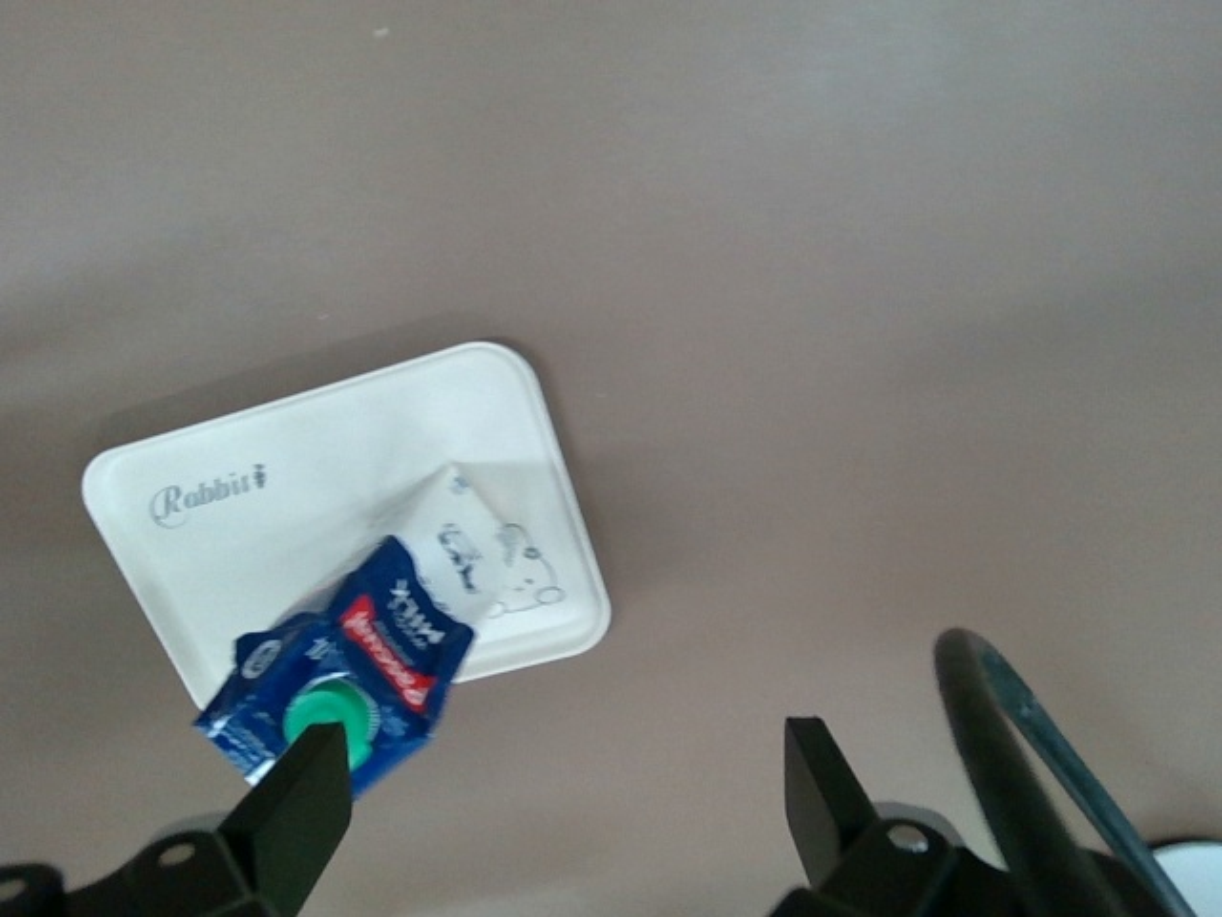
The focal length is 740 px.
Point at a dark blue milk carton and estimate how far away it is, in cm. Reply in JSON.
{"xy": [367, 660], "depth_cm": 30.8}
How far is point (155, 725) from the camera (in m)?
0.538
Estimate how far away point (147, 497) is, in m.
0.478
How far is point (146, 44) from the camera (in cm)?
39.6
